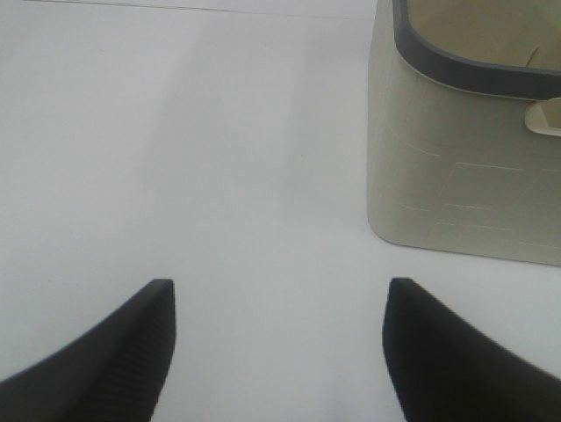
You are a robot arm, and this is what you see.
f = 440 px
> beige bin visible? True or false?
true
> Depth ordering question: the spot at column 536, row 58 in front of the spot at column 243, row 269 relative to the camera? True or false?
false
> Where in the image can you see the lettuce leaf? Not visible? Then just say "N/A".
N/A
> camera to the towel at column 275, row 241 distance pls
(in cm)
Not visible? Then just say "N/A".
N/A
